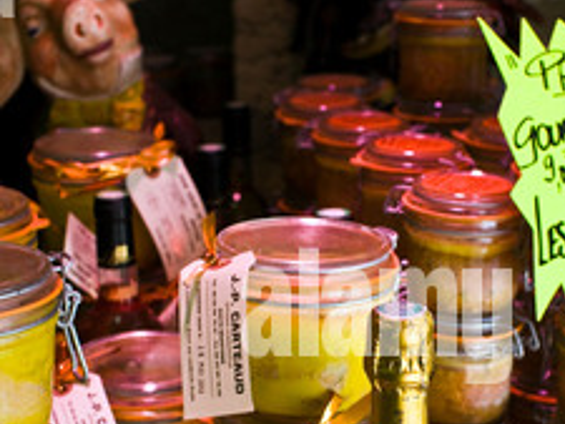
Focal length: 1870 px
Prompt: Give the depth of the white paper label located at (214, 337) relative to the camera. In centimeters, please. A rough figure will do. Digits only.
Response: 109

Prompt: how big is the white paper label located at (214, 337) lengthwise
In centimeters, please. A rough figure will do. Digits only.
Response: 9

